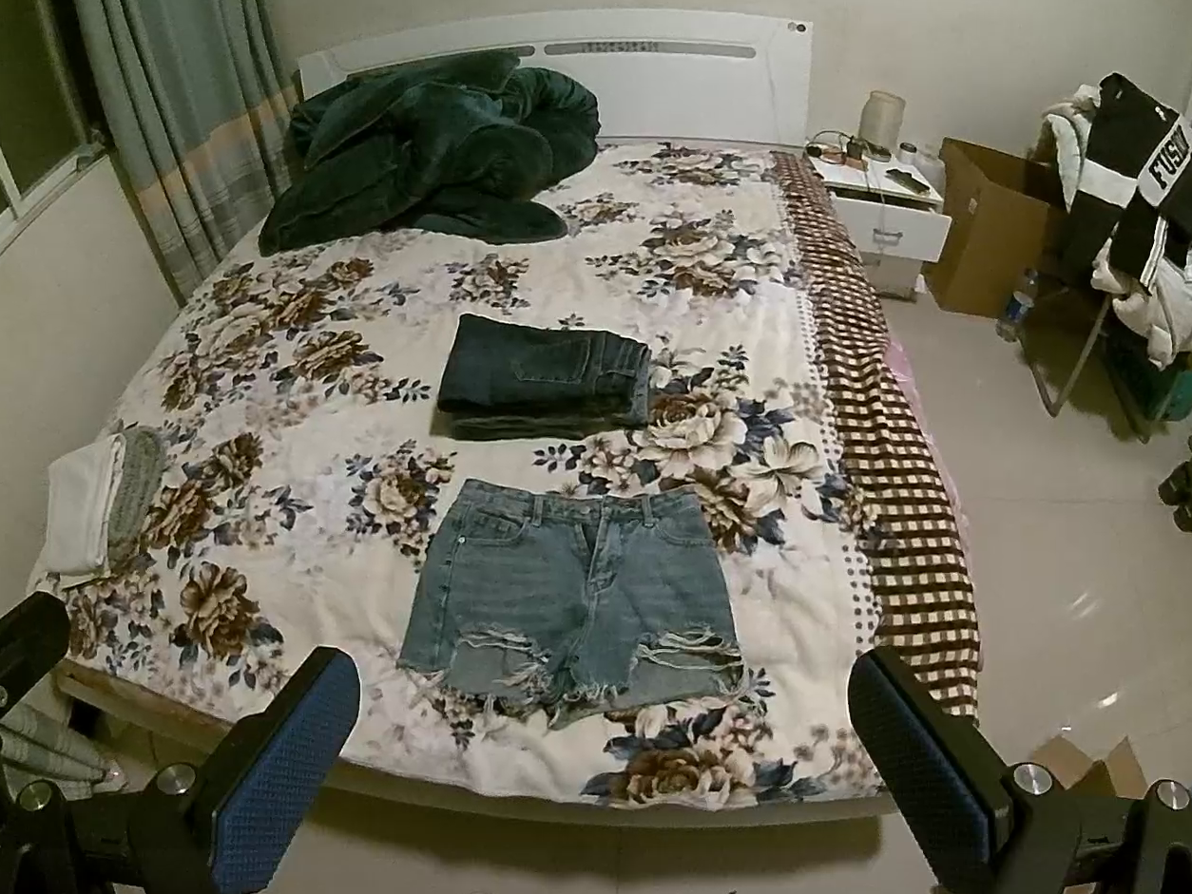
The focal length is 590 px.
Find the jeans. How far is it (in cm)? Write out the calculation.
Position in the image: (572, 608)
Edges: (417, 597), (730, 609)
Apparent span = sqrt((730 - 417)**2 + (609 - 597)**2) = 313 px
Physical span ~ 43.8 cm
Distance from the camera = focal length * physical span / apparent span = 590 * 43.8 / 313 = 82.6 cm
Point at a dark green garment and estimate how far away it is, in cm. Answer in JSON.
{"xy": [446, 144], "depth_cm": 119.7}
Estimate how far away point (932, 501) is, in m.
0.83
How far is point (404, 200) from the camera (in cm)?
127.6
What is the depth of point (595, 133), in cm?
167.3
